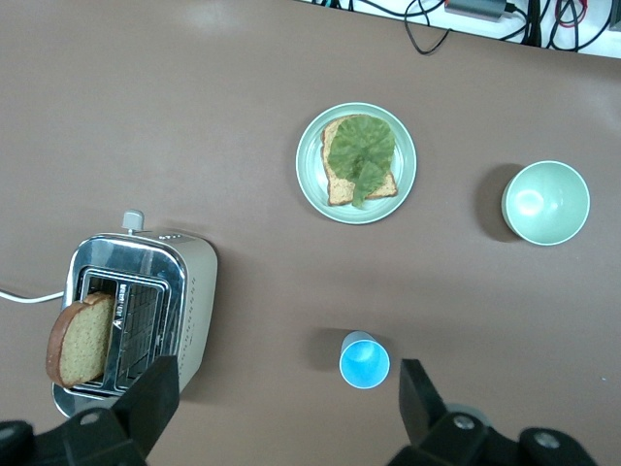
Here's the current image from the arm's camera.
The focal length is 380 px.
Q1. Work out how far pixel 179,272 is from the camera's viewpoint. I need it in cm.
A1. 47.3 cm

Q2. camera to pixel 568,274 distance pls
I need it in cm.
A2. 65.7 cm

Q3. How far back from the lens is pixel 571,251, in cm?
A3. 65.5 cm

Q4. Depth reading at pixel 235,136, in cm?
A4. 64.4 cm

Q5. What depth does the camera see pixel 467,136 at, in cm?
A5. 64.7 cm

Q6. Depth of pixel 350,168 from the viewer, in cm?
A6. 61.9 cm

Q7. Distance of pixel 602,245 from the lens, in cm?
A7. 65.5 cm

